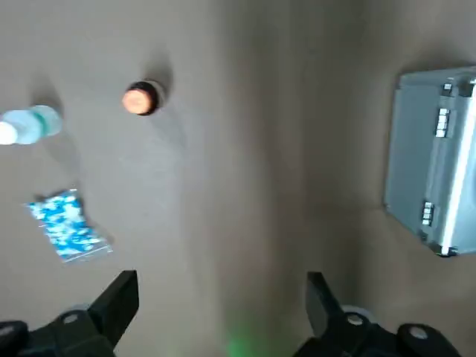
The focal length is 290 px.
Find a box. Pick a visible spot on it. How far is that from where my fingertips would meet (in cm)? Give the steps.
Where the fingertips would meet: at (224, 276), depth ≈ 15.6 cm
Box: at (434, 170), depth ≈ 39.1 cm
Forward = object depth − fingertip depth = 39.1 − 15.6 = 23.5 cm
Right of the fingertips ≈ 27.5 cm
Down from the fingertips ≈ -6.7 cm
Total distance = √(forward² + right² + down²) = √(23.5² + 27.5² + (-6.7)²) = 36.8 cm
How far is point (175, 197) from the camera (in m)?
0.506
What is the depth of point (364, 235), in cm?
56.9
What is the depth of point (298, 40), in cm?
42.8
